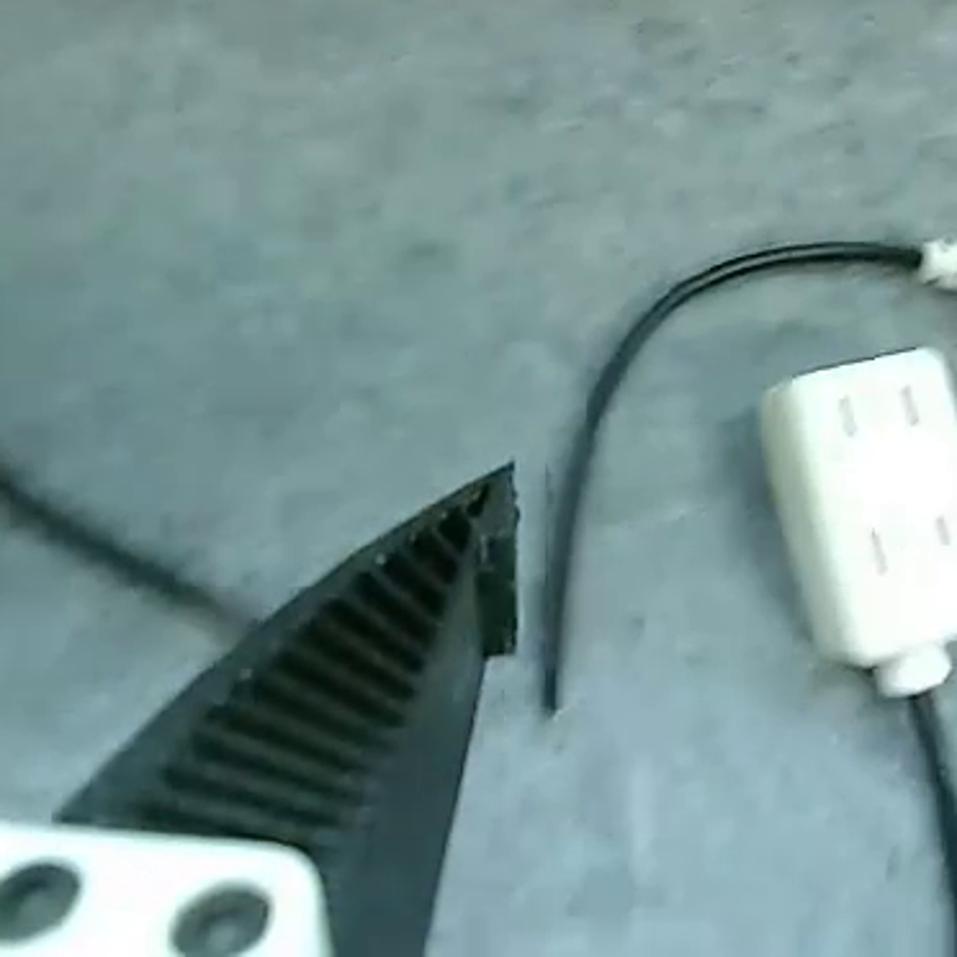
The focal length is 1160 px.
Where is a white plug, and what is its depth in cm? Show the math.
Location: (875, 487)
Opposite edges: (845, 367), (925, 689)
Size in the image = sqrt((925 - 845)^2 + (689 - 367)^2) = 332 px
Actual size ≈ 5.8 cm
Depth = focal length * actual size / size in the image = 1160 * 5.8 / 332 = 20.3 cm
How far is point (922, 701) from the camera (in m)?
0.21
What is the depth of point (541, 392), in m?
0.22
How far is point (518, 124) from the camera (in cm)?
23.0
